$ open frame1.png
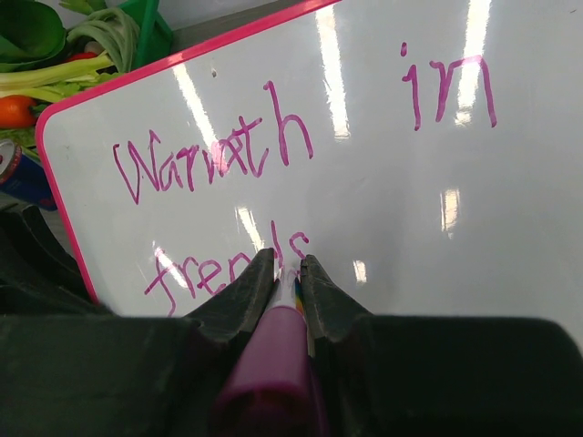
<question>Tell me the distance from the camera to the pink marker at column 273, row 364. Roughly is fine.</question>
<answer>~0.06 meters</answer>
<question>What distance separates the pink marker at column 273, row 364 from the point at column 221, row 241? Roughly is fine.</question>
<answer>~0.17 meters</answer>
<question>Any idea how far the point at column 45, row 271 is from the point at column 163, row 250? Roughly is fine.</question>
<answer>~0.10 meters</answer>
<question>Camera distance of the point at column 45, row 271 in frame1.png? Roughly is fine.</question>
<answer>~0.26 meters</answer>
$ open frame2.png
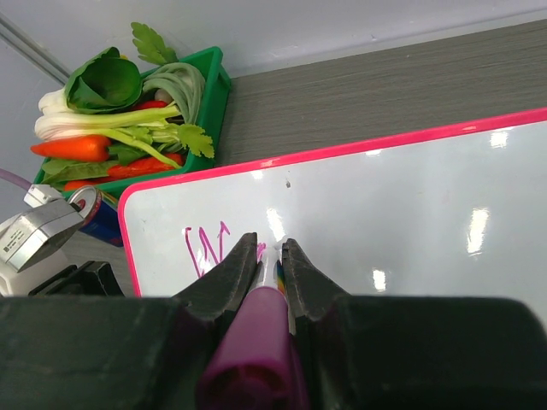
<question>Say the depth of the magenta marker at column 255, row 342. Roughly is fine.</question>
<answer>~0.06 meters</answer>
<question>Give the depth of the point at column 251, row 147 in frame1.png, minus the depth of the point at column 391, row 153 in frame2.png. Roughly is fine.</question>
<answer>0.03 meters</answer>
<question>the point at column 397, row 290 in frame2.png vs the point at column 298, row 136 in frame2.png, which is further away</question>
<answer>the point at column 298, row 136 in frame2.png</answer>
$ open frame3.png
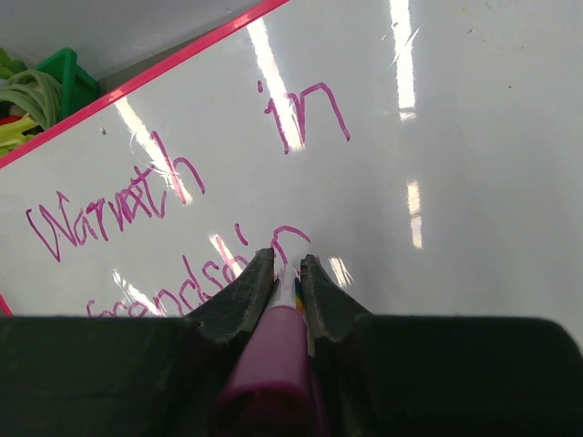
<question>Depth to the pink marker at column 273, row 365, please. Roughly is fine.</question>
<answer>~0.06 meters</answer>
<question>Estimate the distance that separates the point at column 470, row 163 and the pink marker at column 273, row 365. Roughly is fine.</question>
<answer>~0.16 meters</answer>
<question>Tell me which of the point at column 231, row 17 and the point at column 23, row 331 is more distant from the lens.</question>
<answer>the point at column 231, row 17</answer>
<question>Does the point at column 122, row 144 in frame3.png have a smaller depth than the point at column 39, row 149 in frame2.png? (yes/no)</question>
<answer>yes</answer>
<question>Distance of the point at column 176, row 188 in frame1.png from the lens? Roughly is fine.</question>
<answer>~0.22 meters</answer>
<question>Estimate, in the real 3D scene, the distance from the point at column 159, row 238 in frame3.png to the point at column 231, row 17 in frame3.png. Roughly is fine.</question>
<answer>~0.41 meters</answer>
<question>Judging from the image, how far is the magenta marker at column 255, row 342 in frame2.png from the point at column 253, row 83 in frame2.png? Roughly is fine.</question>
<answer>~0.54 meters</answer>
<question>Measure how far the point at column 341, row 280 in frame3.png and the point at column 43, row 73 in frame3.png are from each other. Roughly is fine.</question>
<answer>~0.52 meters</answer>
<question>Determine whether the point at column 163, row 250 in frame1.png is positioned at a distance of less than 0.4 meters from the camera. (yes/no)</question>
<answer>yes</answer>
